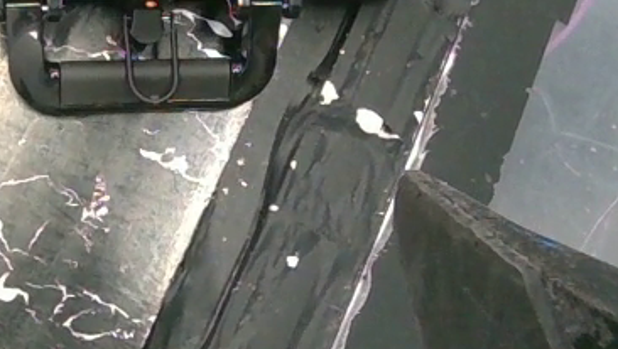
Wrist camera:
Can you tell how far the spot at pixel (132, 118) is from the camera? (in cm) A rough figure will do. 38 centimeters
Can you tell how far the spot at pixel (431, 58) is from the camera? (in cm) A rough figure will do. 44 centimeters
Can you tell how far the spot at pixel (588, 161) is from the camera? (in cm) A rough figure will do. 47 centimeters
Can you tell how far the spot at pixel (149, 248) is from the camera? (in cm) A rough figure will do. 38 centimeters
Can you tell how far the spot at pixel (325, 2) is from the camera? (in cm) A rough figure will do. 43 centimeters
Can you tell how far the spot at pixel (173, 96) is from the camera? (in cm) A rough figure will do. 37 centimeters
